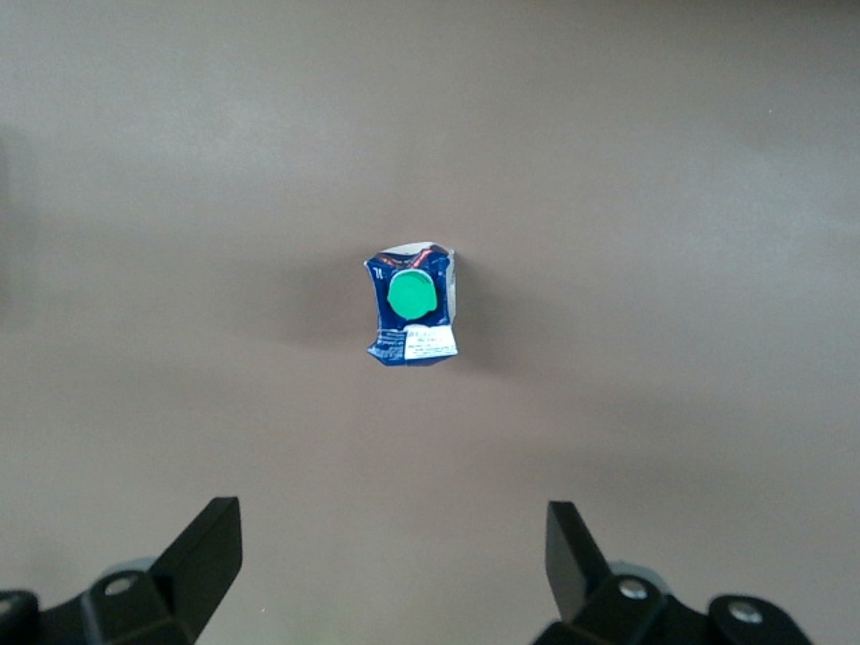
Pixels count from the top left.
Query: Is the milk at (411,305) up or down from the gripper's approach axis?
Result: Up
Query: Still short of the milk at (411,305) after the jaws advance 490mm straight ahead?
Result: Nope
